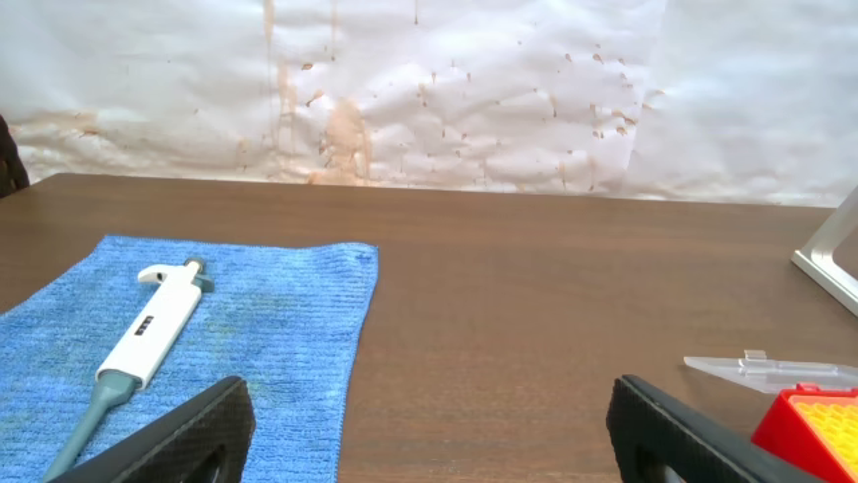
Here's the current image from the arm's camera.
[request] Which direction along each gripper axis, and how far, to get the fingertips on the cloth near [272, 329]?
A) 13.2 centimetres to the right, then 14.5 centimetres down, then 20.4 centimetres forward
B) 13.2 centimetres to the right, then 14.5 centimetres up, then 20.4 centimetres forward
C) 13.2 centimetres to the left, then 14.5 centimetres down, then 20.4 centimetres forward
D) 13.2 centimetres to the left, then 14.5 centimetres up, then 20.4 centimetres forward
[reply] C
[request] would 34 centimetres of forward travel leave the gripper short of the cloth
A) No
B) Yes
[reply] A
